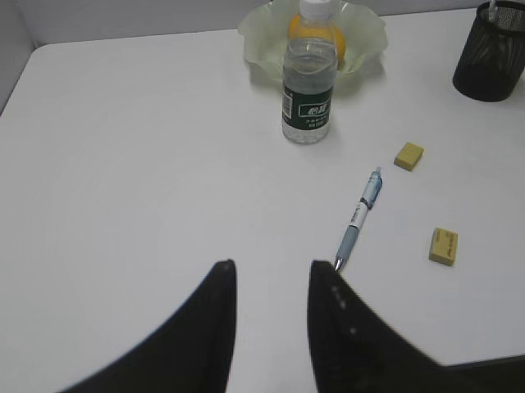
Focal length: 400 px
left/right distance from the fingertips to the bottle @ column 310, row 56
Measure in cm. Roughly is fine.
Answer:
5 centimeters right.
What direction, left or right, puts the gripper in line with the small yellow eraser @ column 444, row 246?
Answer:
Right.
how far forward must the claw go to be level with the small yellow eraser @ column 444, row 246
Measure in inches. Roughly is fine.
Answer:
Approximately 9 inches.
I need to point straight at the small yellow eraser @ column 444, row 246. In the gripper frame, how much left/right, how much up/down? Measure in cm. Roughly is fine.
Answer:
17 centimeters right; 12 centimeters down.
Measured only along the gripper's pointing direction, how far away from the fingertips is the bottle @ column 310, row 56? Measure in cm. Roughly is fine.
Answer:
Approximately 34 centimeters.
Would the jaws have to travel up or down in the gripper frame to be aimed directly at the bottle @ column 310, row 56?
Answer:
Up.
